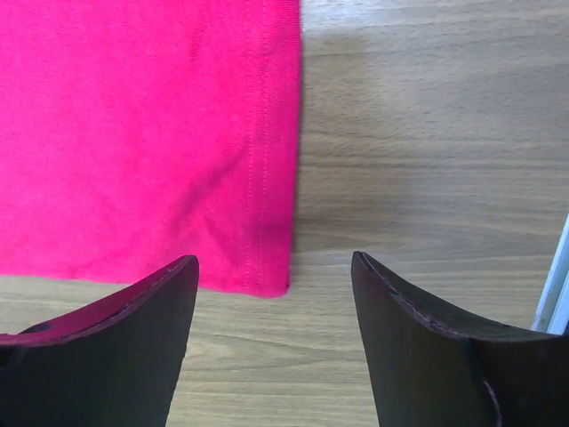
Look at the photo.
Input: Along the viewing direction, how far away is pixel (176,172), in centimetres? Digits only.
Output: 17.2
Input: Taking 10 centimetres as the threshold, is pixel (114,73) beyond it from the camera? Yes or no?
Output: yes
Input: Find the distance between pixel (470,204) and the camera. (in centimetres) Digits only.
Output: 16.4
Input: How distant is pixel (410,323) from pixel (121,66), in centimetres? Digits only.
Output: 15.5
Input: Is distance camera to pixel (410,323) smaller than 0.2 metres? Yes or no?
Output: yes
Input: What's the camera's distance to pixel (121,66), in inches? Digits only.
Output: 6.1
